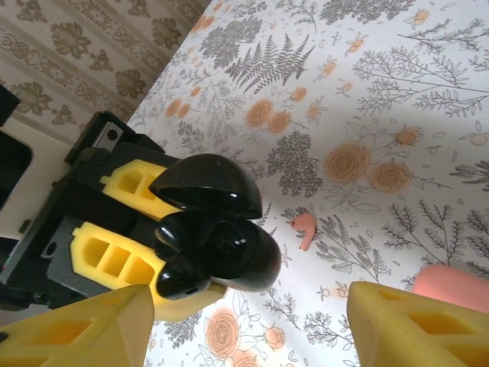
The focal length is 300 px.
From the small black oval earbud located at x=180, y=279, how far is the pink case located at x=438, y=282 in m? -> 0.163
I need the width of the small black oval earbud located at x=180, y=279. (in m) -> 0.014
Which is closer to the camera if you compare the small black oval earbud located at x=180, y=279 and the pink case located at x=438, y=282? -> small black oval earbud
